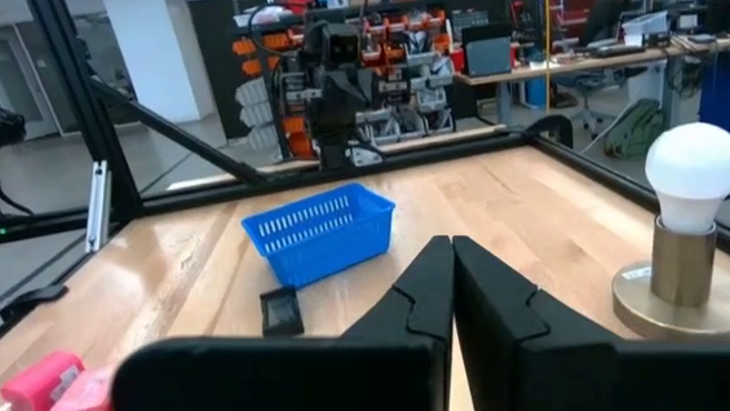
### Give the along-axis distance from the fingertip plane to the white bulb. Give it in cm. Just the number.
16.5

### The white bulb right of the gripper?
Yep

